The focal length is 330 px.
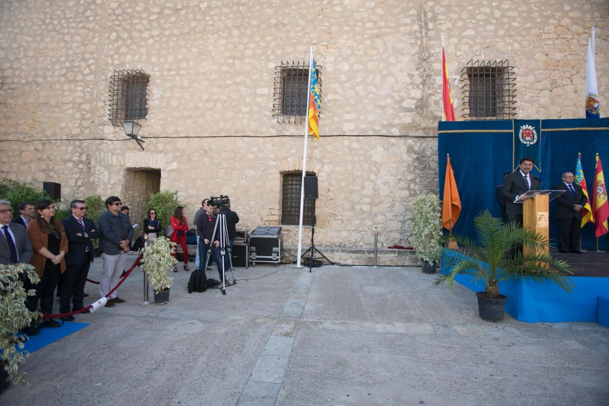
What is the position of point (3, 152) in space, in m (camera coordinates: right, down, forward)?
(-8.92, -1.50, 9.70)

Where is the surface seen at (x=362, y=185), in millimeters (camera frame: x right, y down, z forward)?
(1489, -437, 8391)

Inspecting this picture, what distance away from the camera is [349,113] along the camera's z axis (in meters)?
8.51

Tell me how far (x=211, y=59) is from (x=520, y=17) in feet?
26.6

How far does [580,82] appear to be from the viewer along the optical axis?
8164mm

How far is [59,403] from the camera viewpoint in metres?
2.44

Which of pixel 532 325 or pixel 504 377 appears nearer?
pixel 504 377

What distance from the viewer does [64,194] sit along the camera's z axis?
9305 millimetres

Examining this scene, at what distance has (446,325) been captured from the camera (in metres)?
4.10

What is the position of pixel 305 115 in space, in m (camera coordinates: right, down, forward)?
(0.02, -2.31, 8.68)

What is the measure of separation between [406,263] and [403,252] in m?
0.29

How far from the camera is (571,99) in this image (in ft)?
26.7

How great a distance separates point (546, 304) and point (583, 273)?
2.35ft

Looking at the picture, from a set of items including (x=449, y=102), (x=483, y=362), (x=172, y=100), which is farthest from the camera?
(x=172, y=100)

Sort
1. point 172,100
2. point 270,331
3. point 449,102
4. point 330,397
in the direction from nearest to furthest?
point 330,397, point 270,331, point 449,102, point 172,100

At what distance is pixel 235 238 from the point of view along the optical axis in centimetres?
770

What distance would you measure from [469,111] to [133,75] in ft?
30.3

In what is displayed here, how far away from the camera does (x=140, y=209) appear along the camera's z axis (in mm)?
9797

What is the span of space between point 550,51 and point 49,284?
11313 mm

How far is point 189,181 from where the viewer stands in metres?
8.89

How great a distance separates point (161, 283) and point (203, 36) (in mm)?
7219

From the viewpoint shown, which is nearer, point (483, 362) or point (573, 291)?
point (483, 362)

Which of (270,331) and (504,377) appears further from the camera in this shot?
(270,331)
